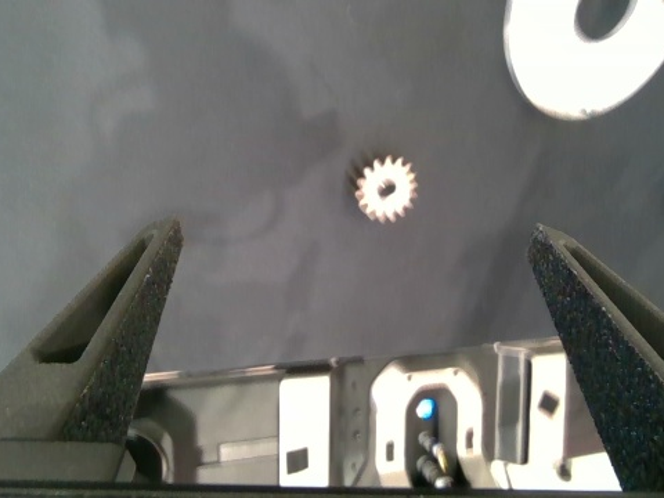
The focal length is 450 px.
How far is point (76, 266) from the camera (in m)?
0.30
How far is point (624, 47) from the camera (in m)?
0.31
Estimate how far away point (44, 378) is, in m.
0.07
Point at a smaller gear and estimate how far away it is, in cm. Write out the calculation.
Pixel: (388, 179)
Edge pixels: (356, 189), (415, 189)
Size in pixels = 415 - 356 = 59 px
Actual size ~ 4.1 cm
Depth = focal length * actual size / size in pixels = 450 * 4.1 / 59 = 31.3 cm
